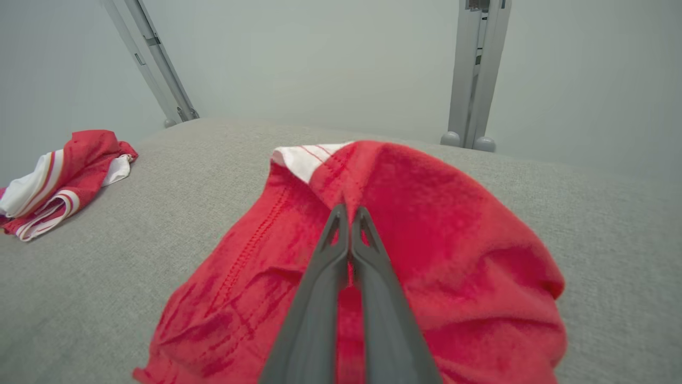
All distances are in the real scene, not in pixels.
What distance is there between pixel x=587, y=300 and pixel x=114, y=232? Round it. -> ~38 cm
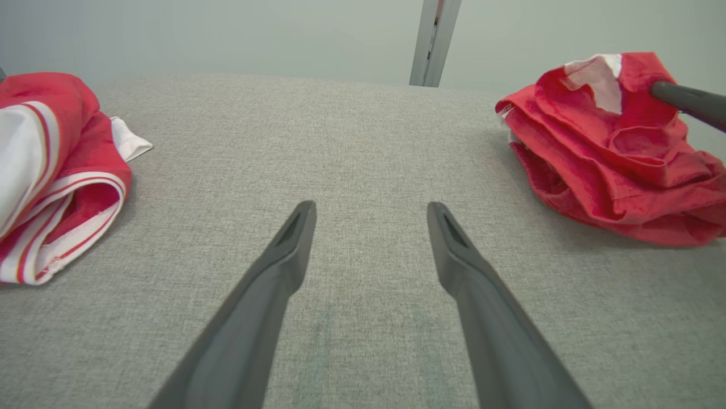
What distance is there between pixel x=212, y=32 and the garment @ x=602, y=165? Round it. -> ~70 cm
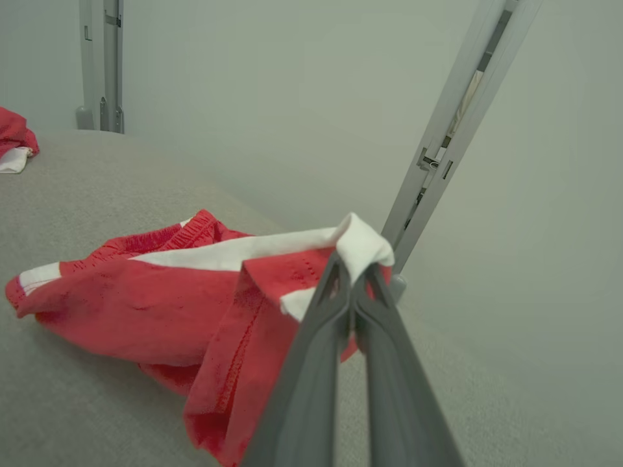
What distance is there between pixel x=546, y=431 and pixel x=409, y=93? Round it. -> ~52 cm
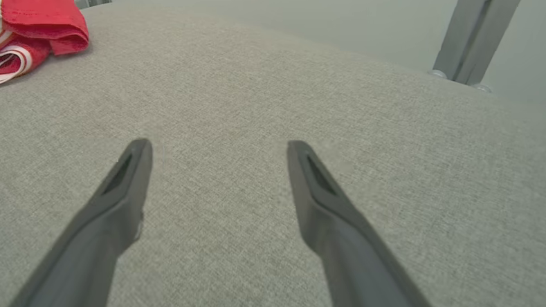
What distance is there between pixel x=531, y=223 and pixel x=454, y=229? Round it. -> ~4 cm
